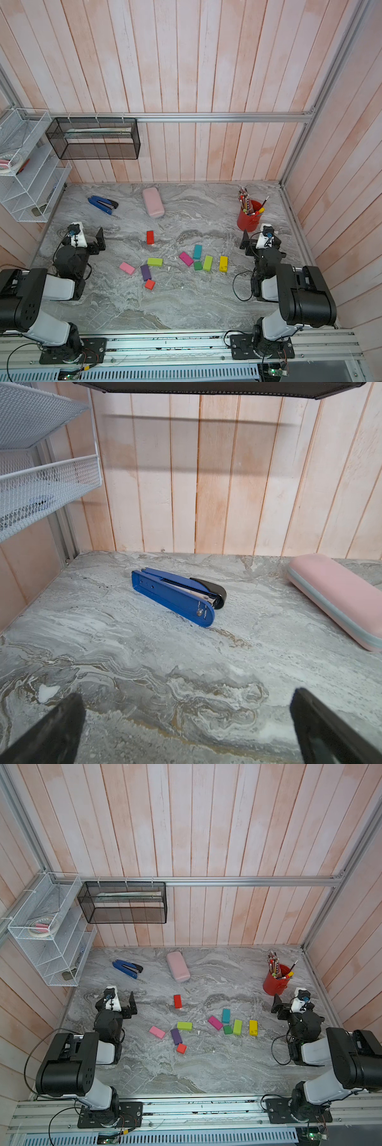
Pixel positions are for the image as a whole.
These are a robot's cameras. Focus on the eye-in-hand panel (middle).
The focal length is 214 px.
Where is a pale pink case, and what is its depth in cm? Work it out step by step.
Location: (353, 600)
Endpoints: (337, 624), (365, 580)
Size in pixels = sqrt((365 - 337)^2 + (624 - 580)^2) = 52 px
Real size: about 7.1 cm
Depth = focal length * real size / size in pixels = 214 * 7.1 / 52 = 29.2 cm
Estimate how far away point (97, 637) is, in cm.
27.4
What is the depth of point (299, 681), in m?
0.23
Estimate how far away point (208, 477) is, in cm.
40.8
